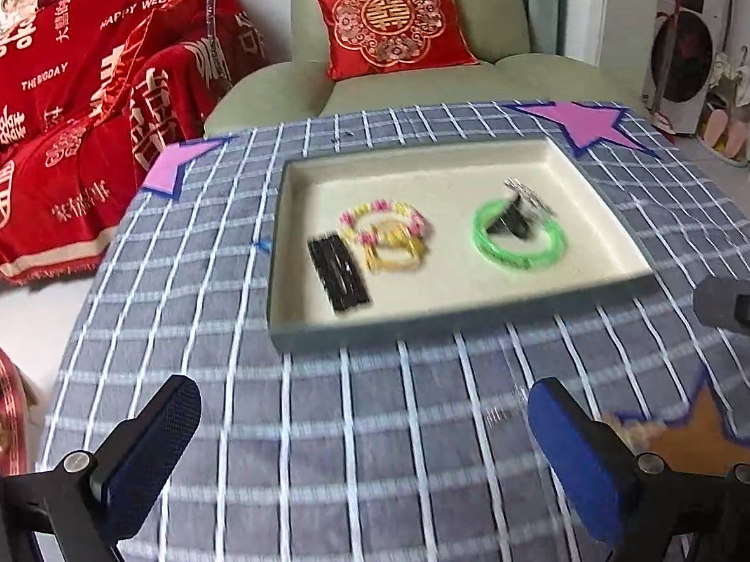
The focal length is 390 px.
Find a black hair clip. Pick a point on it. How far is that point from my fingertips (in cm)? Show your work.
Where the fingertips would meet: at (361, 368), depth ≈ 13.1 cm
Black hair clip: at (339, 270), depth ≈ 30.2 cm
Ahead = object depth − fingertip depth = 30.2 − 13.1 = 17.1 cm
Right of the fingertips ≈ -1.7 cm
Down from the fingertips ≈ -3.1 cm
Total distance = √(ahead² + right² + down²) = √(17.1² + (-1.7)² + (-3.1)²) = 17.5 cm
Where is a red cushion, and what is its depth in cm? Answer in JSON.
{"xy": [390, 16], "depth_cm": 91.7}
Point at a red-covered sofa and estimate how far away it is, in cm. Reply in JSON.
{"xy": [40, 137], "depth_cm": 100.4}
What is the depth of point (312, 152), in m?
0.457
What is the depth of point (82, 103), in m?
1.179
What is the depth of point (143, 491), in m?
0.068
